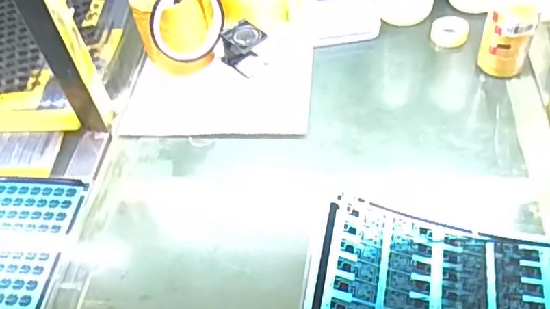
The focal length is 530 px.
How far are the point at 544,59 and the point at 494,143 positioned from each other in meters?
0.17

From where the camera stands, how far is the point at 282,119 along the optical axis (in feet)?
1.94

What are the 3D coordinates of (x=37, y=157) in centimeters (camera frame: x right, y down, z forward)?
(-26.1, 0.3, 57.9)

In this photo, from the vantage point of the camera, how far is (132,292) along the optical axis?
1.537 ft

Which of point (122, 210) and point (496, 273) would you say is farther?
point (122, 210)

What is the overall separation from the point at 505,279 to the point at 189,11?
42.3 cm

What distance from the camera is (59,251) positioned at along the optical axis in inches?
19.64

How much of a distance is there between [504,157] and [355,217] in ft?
0.62

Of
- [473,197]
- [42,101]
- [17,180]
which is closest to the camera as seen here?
[473,197]

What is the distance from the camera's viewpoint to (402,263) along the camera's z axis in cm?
44.1

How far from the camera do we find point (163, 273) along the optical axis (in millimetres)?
477

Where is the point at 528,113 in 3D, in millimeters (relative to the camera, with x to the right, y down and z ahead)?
(272, -44, 564)

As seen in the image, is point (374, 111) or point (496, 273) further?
point (374, 111)

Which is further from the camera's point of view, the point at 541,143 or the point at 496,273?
the point at 541,143

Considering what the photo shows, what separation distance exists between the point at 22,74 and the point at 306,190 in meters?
0.41

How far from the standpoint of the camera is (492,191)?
1.664ft

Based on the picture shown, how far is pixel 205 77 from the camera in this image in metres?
0.65

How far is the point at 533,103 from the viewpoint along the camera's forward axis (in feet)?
1.89

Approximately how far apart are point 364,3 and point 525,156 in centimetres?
29.0

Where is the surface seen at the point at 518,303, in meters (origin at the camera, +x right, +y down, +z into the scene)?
(0.197, 0.121, 0.426)

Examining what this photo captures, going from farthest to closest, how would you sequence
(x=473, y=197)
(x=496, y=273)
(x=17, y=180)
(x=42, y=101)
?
(x=42, y=101)
(x=17, y=180)
(x=473, y=197)
(x=496, y=273)

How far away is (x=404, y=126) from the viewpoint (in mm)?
553

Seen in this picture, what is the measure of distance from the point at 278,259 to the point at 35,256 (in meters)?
0.23
